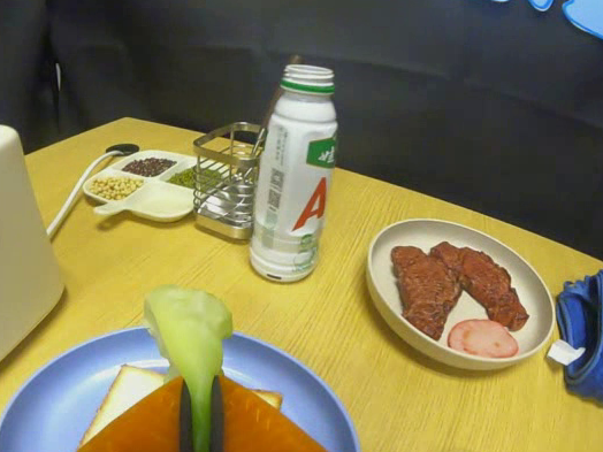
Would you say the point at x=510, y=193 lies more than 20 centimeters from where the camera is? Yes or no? Yes.
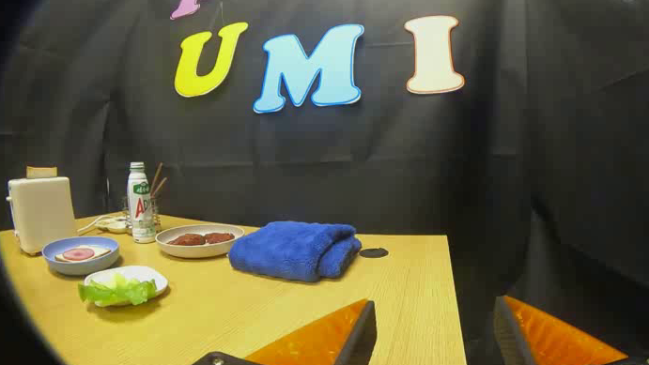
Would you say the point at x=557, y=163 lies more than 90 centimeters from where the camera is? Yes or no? No.
